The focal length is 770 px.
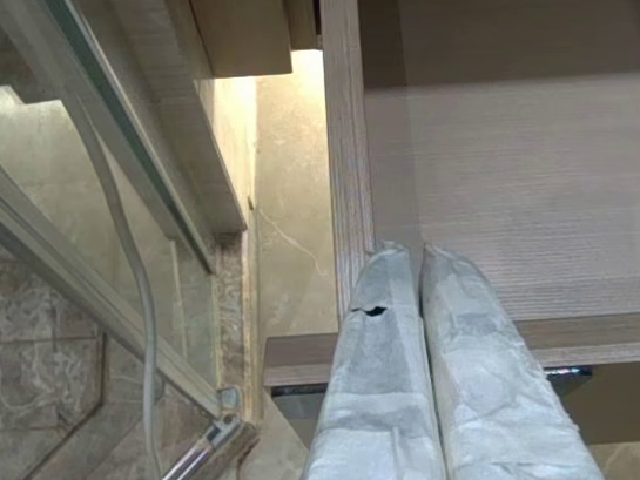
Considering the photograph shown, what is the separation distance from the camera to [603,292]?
0.443 meters

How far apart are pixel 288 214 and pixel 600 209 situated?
363 millimetres

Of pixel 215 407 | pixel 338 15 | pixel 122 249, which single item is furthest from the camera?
pixel 215 407

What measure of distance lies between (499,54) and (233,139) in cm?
23.6

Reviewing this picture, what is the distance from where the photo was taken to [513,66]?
1.647 feet

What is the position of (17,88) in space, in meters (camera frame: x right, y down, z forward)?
(-0.119, -0.059, 0.309)

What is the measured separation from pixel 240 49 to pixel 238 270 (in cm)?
22.6

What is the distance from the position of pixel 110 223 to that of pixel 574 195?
27.7 centimetres

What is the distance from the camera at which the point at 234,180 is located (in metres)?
0.645

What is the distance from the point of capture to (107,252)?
39.4cm

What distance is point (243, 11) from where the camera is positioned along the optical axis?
51.1cm

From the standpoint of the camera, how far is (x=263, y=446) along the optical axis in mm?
668

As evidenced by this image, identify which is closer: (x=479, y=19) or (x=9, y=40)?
(x=9, y=40)

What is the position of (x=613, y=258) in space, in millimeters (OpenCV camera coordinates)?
(178, 12, 451)

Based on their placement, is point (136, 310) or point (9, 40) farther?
point (136, 310)

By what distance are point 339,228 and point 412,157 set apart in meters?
0.168

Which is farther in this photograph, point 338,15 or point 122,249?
point 122,249

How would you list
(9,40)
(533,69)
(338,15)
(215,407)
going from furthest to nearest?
(215,407) → (533,69) → (338,15) → (9,40)

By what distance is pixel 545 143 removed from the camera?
0.481 m

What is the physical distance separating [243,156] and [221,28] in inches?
7.35

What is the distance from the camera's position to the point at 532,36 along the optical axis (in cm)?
50.9

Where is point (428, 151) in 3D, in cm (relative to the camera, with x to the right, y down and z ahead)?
(6.8, -5.4, 48.2)

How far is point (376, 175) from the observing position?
477 millimetres
